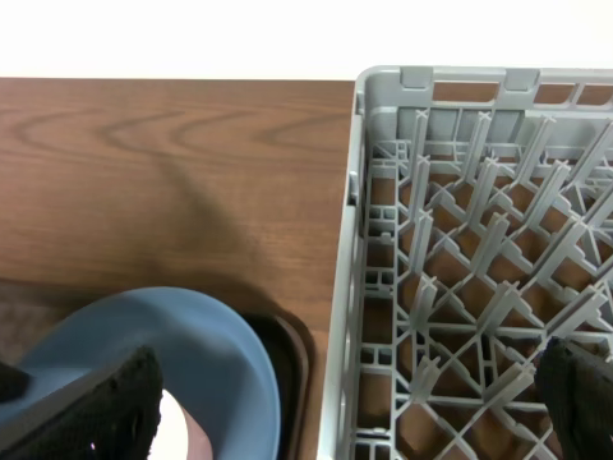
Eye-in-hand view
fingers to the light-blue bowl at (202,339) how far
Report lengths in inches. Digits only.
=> 10.4
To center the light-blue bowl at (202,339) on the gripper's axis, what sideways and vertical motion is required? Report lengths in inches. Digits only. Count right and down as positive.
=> -4.5, 5.7
